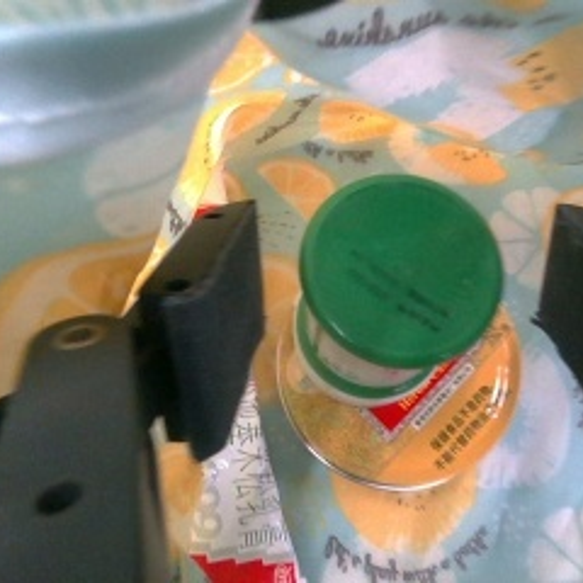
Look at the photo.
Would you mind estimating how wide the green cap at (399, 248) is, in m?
It measures about 0.04 metres.

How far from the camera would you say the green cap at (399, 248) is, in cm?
Approximately 10 centimetres.

